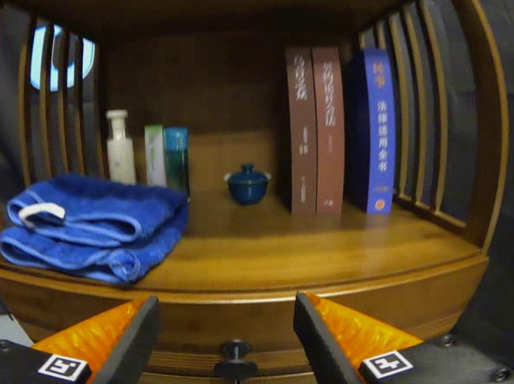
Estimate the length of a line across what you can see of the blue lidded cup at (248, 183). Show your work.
Real size ≈ 7.1 cm
Opposite edges: (230, 197), (266, 172)
Size in the image = sqrt((266 - 230)^2 + (197 - 172)^2) = 44 px
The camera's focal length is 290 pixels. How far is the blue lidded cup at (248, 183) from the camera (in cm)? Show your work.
Distance = focal length * real size / size in the image = 290 * 7.1 / 44 = 46.8 cm
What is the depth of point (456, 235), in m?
0.251
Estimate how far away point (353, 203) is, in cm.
41.9
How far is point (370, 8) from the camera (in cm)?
33.0
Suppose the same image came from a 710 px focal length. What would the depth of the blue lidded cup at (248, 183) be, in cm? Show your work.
Distance = focal length * real size / size in the image = 710 * 7.1 / 44 = 114.6 cm
